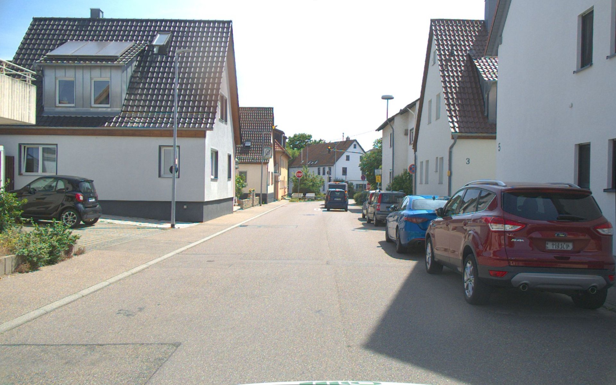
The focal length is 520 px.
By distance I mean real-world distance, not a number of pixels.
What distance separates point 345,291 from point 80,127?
1849 centimetres

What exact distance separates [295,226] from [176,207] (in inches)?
209

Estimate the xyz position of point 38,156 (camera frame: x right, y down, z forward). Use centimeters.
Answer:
(-1213, -138, 2292)

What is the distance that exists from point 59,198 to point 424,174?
18.1m

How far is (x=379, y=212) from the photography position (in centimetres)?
2267

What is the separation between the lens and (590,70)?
11142mm

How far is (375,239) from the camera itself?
54.5ft

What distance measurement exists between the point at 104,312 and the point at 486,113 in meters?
19.1

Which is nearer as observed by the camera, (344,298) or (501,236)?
(501,236)

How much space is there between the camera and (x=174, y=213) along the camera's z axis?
19072mm

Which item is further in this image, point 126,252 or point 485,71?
point 485,71

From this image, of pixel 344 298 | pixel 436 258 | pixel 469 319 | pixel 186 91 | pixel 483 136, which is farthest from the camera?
pixel 186 91

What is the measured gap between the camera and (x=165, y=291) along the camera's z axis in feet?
26.3

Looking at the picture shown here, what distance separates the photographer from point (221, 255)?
12.3 m

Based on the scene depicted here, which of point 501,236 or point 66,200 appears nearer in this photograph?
point 501,236

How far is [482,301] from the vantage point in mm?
7040

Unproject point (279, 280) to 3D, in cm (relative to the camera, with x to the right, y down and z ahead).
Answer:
(-58, 151, 905)

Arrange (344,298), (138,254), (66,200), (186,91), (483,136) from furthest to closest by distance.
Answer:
(186,91)
(483,136)
(66,200)
(138,254)
(344,298)

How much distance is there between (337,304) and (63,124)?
19546 millimetres

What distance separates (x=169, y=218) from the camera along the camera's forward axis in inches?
899

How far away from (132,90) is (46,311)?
19.1 meters

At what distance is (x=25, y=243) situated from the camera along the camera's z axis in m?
9.23

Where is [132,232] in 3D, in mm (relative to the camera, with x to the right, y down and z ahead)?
(-5733, 1313, 16483)
